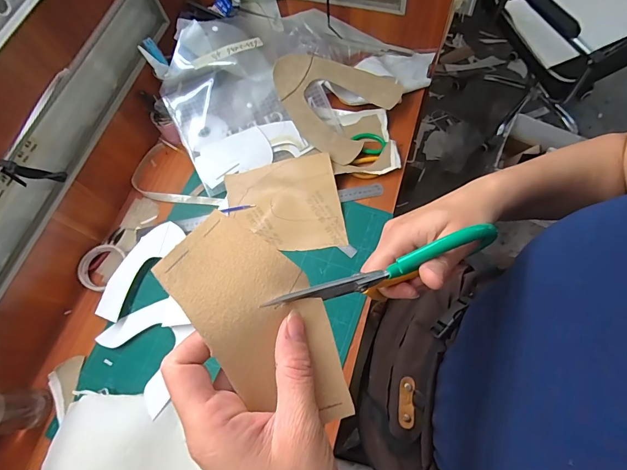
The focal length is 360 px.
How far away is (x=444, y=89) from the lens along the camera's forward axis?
1697mm

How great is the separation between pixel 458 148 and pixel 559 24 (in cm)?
53.8

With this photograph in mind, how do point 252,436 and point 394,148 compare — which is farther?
point 394,148

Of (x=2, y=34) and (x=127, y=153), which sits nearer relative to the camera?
(x=2, y=34)

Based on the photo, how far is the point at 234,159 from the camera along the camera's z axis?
2.544ft

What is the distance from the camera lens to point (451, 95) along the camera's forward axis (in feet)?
5.243

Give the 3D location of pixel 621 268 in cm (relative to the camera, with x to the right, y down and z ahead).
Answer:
(18.3, 2.0, 21.1)

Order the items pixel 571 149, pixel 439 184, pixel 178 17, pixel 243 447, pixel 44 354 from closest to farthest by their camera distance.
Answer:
pixel 243 447 < pixel 571 149 < pixel 44 354 < pixel 178 17 < pixel 439 184

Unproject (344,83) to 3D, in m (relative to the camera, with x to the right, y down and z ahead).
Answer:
(0.070, -0.339, 0.799)

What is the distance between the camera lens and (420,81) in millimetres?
817

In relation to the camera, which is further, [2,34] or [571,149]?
[2,34]

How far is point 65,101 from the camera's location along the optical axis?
0.785m

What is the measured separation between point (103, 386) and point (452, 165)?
1.372 metres

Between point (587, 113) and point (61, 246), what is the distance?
1974 millimetres

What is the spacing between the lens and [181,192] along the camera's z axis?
81.1cm

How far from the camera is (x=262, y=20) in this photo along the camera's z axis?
32.72 inches

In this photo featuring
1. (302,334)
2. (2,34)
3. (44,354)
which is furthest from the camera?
(44,354)

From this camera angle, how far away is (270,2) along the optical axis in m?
0.795

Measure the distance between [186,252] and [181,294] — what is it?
27 millimetres

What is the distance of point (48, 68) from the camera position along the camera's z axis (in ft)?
1.905

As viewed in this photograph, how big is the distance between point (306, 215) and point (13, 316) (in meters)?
0.538

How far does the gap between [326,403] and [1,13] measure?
2.267 ft

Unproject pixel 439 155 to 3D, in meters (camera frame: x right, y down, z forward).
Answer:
(0.545, -0.344, 1.546)
